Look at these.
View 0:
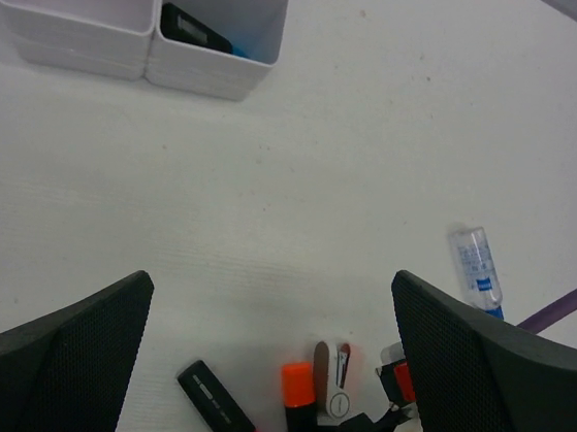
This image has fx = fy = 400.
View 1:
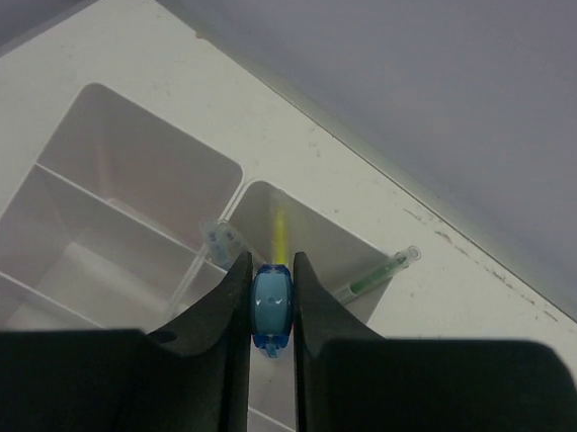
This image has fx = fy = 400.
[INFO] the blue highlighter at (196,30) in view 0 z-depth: 30 cm
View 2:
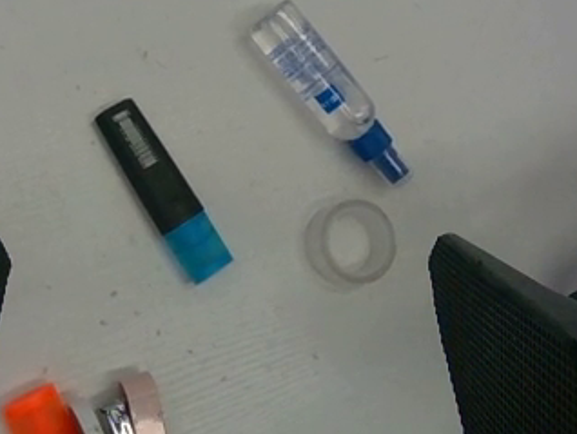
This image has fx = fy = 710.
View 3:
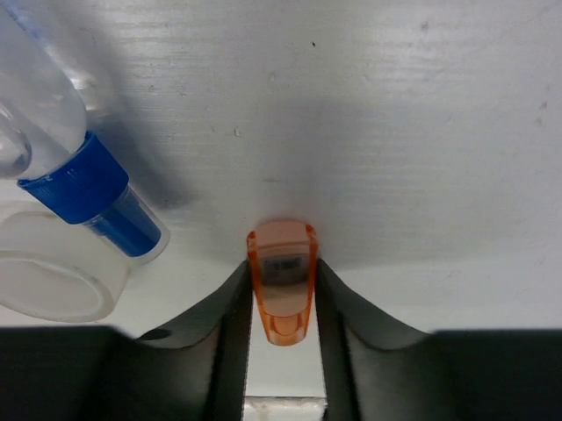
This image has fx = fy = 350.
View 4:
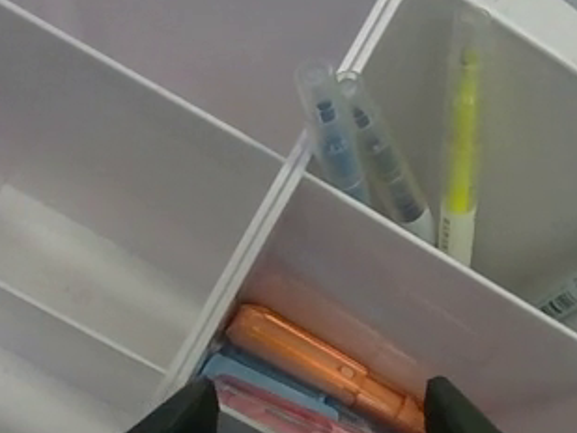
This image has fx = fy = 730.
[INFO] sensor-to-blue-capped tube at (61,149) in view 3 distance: 8 cm
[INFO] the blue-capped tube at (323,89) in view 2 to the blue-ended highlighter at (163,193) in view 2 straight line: 11 cm
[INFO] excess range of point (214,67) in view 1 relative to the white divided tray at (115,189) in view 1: 11 cm
